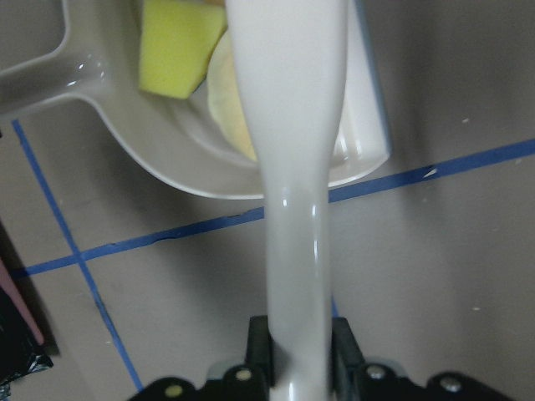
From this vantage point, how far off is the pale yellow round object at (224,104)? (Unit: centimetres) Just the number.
25.9

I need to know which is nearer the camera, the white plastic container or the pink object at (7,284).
white plastic container

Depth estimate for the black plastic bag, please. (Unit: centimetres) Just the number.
40.9

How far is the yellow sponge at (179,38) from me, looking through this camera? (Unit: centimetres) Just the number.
24.6

